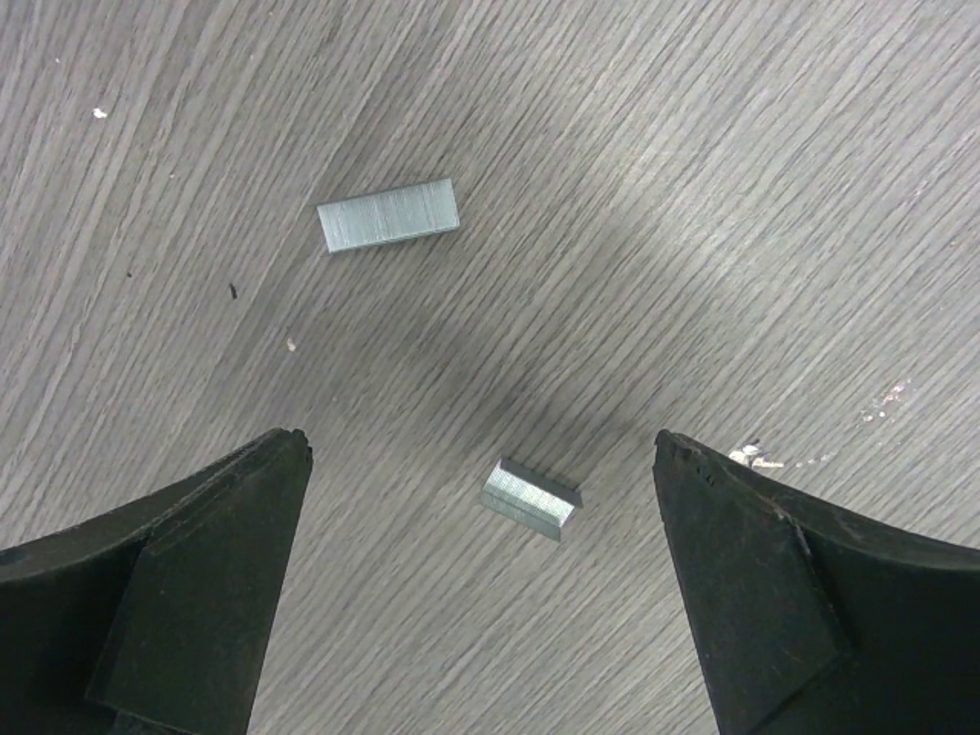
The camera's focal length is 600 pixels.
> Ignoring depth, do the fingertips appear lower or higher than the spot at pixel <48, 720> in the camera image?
The fingertips are higher in the camera image.
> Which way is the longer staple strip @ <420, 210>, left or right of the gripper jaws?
Going by the photo, left.
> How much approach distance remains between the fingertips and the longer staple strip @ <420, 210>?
That'd be 0.042 m.
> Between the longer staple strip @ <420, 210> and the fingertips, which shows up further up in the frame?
In the frame, the longer staple strip @ <420, 210> appears further up.
